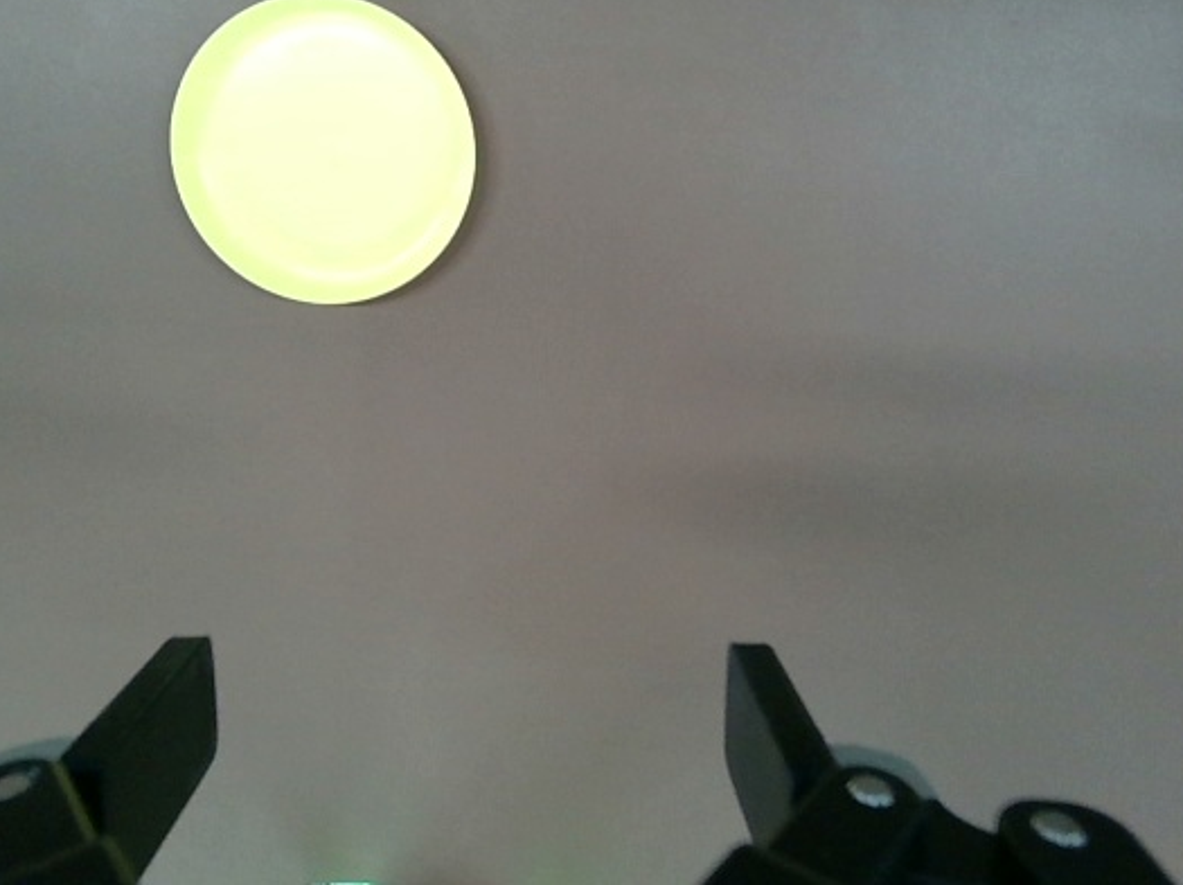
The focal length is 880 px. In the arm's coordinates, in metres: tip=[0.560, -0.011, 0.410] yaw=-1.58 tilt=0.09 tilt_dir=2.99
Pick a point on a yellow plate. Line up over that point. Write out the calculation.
Yellow plate: at (323, 142)
Going straight down, the gripper lands at: (522, 312)
Error right in the image ≈ -0.121 m
Error up in the image ≈ 0.109 m
Image right, in the arm's axes = (cos(yaw), sin(yaw)) = (cos(-1.58), sin(-1.58)) = (-0.009, -1.000)
Image up, in the arm's axes = (-sin(yaw), cos(yaw)) = (1.000, -0.009)
Move = error right × image right + error up × image up = -0.121 × (-0.009, -1.000) + 0.109 × (1.000, -0.009) = (0.110, 0.120) m
Target = tip + move = (0.560, -0.011) + (0.110, 0.120) = (0.670, 0.109) m
Distance to move = √(0.110² + 0.120²) = 0.163 m
Already lined up (within 0.02 m)? 0.163 ≥ 0.02, so no
